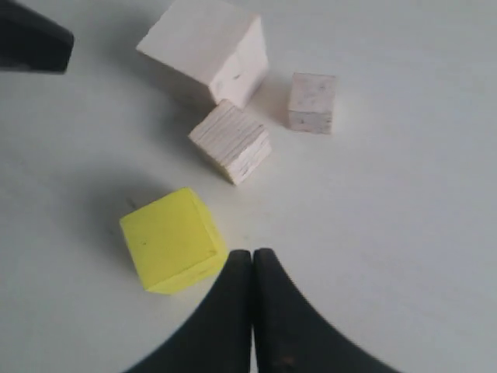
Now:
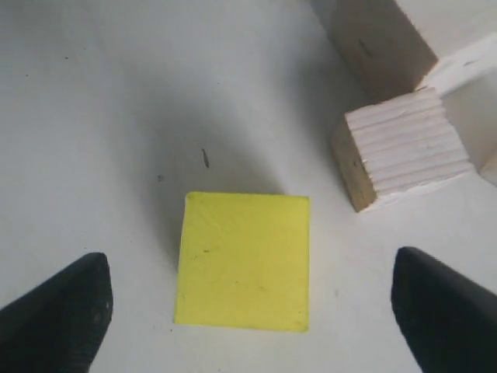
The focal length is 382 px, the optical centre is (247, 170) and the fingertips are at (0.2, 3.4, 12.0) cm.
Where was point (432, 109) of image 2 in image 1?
[230, 110]
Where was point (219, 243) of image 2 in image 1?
[149, 236]
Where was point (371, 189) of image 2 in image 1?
[222, 166]
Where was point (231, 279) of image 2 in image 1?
[164, 250]
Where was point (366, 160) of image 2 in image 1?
[210, 152]
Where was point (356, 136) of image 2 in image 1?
[200, 142]
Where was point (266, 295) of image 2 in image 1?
[187, 247]
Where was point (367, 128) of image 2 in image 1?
[204, 135]
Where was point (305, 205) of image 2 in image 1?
[185, 191]
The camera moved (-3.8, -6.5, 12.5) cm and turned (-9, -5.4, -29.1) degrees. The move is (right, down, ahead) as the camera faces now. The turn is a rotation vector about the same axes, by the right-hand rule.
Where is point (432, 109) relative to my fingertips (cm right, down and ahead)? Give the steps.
In image 1: (230, 110)
Lens distortion: small
Without the rotation = (230, 110) rotated by (9, 5.4, 29.1) degrees = (313, 57)
Shift in x = 313 - 432 = -119 px
Pixels from centre = 313 - 247 = 66 px
Depth = (focal length * move right - pixels from centre * move ahead) / shift = (382 * (-3.8) - 66 * 12.5) / (-119) = (-1451.6 - 825) / (-119) = -2276.6 / (-119) = 19.1 cm
Right of the camera = (x - centre x) * depth / focal length = (432 - 247) * 19.1 / 382 = 9.3 cm
Down from the camera = (y - centre y) * depth / focal length = (109 - 170) * 19.1 / 382 = -3.1 cm
From the fingertips = (right, down, depth) - fingertips = (9.3, -3.1, 19.1) - (0.2, 3.4, 12.0) = (9.1, -6.5, 7.1) cm
Between the fingers? no
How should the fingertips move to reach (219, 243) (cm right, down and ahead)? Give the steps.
In image 1: (149, 236)
Lens distortion: small
Without the rotation = (149, 236) rotated by (9, 5.4, 29.1) degrees = (181, 132)
Shift in y = 132 - 243 = -111 px
Pixels from centre = 132 - 170 = -38 px
Depth = (focal length * move down - pixels from centre * move ahead) / shift = (382 * (-6.5) - (-38) * 12.5) / (-111) = (-2483 - (-475)) / (-111) = -2008 / (-111) = 18.1 cm
Right of the camera = (x - centre x) * depth / focal length = (219 - 247) * 18.1 / 382 = -1.3 cm
Down from the camera = (y - centre y) * depth / focal length = (243 - 170) * 18.1 / 382 = 3.5 cm
From the fingertips = (right, down, depth) - fingertips = (-1.3, 3.5, 18.1) - (0.2, 3.4, 12.0) = (-1.5, 0.1, 6.1) cm
Between the fingers? no
